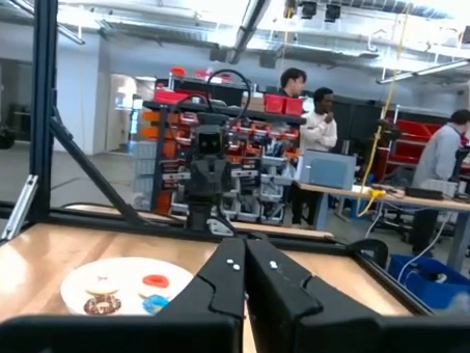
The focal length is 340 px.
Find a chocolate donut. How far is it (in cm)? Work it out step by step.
Location: (103, 304)
Endpoints: (84, 305), (120, 305)
Apparent size = 120 - 84 = 36 px
Actual size ≈ 4.6 cm
Depth = focal length * actual size / apparent size = 340 * 4.6 / 36 = 43.4 cm
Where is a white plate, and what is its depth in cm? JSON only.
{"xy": [123, 270], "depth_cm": 54.2}
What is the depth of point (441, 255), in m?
2.925
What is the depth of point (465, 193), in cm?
279.3
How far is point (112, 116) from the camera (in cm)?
499.6
